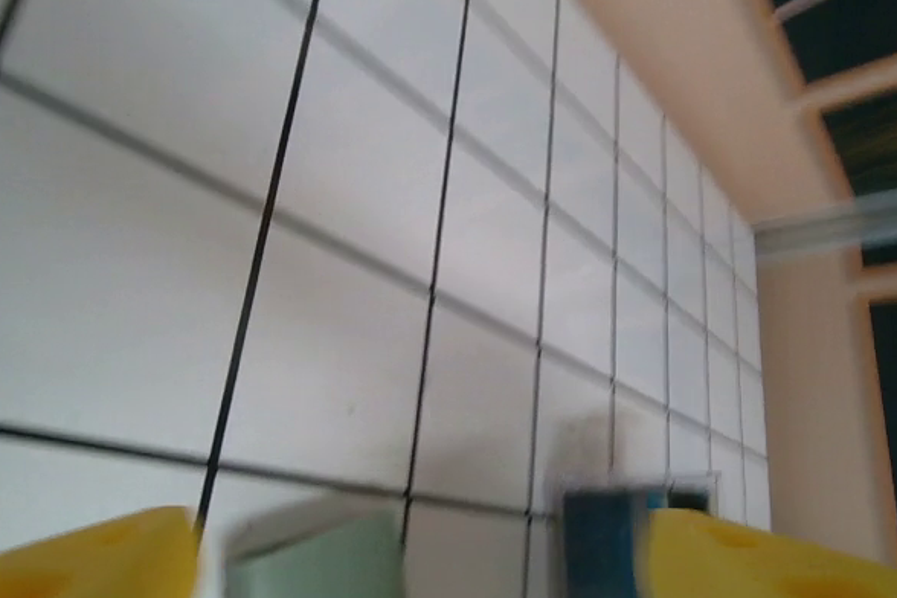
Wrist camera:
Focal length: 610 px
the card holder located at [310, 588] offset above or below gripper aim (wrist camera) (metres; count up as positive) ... -0.115
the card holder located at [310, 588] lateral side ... left
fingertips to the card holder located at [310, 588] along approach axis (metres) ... 0.084
